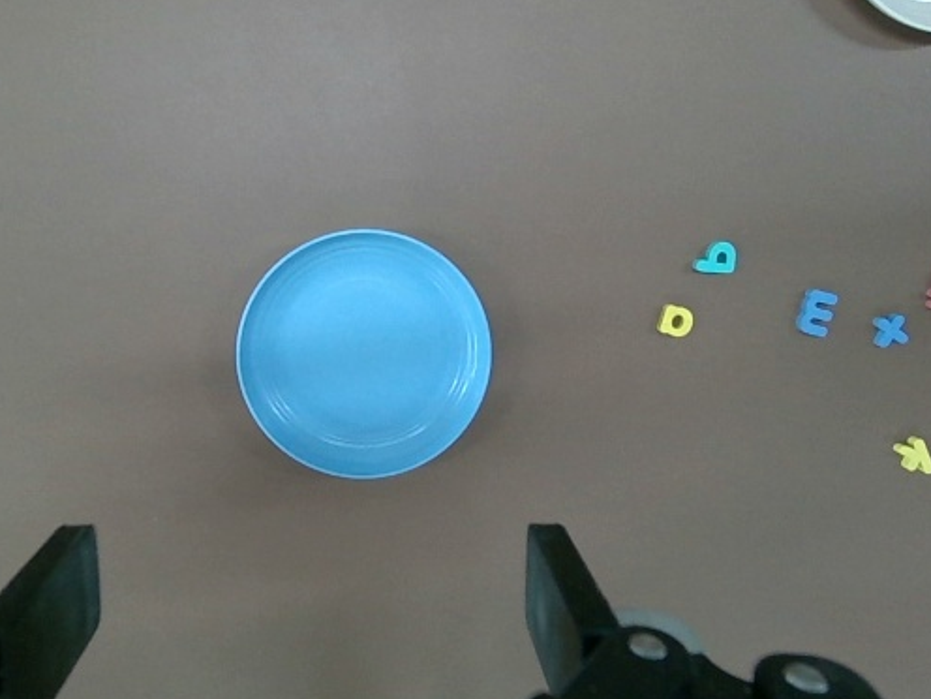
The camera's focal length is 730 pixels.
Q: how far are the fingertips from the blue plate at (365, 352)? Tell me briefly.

I'd put it at 41.7 centimeters.

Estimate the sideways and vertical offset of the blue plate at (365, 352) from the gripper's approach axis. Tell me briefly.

The gripper should go 1.3 centimeters right and 4.3 centimeters down.

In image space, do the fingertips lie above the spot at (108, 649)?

Yes.

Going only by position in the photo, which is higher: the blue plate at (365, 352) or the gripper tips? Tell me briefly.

The blue plate at (365, 352) is higher in the photo.

